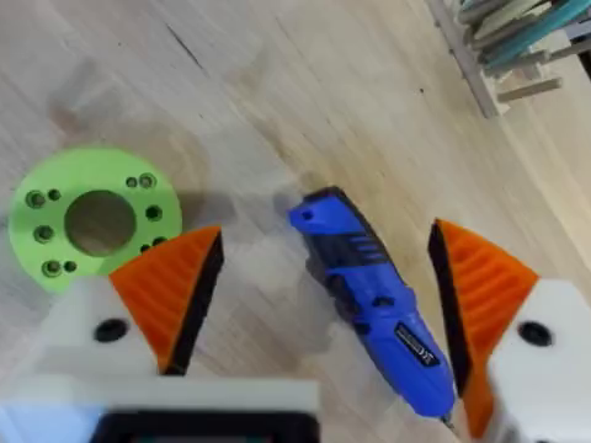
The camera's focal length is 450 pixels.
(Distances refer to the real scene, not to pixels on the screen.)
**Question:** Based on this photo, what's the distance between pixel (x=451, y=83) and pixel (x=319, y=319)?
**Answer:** It's about 22.9 cm.

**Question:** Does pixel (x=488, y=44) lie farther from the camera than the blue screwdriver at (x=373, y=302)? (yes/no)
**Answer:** Yes.

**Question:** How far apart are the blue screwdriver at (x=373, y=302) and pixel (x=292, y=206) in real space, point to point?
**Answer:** The distance is about 8.9 cm.

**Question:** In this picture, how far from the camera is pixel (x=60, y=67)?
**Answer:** It's roughly 26.3 cm from the lens.

